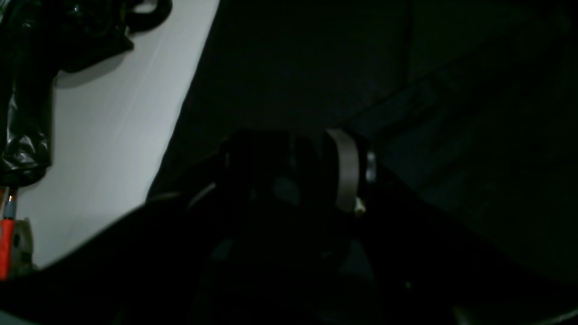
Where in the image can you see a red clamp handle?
[6,243]

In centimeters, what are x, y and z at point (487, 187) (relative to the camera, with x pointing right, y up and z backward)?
(14.9, -1.7, -18.7)

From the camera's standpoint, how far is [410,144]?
0.678ft

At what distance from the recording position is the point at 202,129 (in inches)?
9.78

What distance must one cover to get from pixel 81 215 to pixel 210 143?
0.499ft

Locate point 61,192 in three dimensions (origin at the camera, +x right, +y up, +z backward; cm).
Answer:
(-25.0, -3.0, -26.1)

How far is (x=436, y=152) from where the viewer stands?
0.201 metres

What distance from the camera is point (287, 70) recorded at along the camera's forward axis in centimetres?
25.1

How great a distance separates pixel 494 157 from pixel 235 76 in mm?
247

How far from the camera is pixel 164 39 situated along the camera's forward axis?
0.307 metres

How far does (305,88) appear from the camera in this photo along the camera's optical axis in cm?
24.2

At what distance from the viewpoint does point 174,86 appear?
27.6 cm

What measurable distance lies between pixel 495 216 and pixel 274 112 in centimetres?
19.9

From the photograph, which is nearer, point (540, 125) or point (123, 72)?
point (540, 125)

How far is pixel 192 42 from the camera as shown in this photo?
295 millimetres

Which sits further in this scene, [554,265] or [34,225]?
[34,225]

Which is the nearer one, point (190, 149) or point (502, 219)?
point (502, 219)

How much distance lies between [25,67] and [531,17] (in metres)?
0.579
